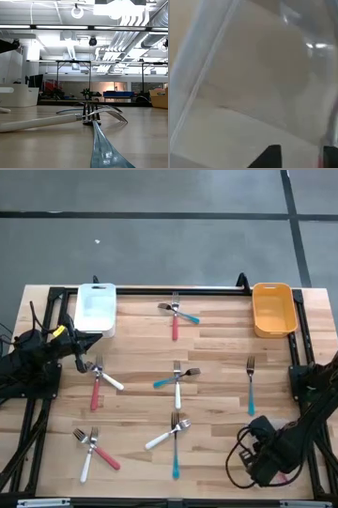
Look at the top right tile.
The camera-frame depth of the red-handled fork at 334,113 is 16.7 centimeters.
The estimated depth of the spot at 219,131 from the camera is 16.8 centimeters.
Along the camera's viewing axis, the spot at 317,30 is 15.5 centimeters out.
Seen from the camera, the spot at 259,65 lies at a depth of 15.9 centimeters.
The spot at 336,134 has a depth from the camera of 17.1 centimeters.
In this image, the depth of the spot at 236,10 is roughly 15.2 centimeters.
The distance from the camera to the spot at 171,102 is 16.3 centimeters.
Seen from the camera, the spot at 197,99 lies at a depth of 16.3 centimeters.
